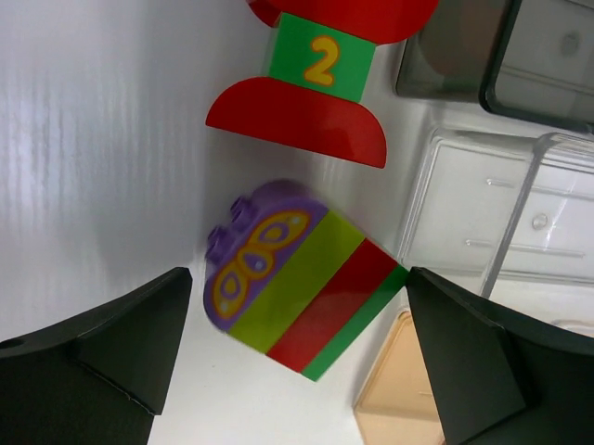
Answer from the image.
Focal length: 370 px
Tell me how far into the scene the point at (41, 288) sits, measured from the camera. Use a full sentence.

The range from the camera to the point at (41, 288) is 15.2 centimetres.

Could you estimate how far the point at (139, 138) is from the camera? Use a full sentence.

The depth of the point at (139, 138) is 14.0 centimetres.

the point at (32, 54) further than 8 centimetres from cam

yes

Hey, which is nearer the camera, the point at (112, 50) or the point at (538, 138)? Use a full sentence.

Between the point at (112, 50) and the point at (538, 138), the one that comes first in depth is the point at (112, 50).

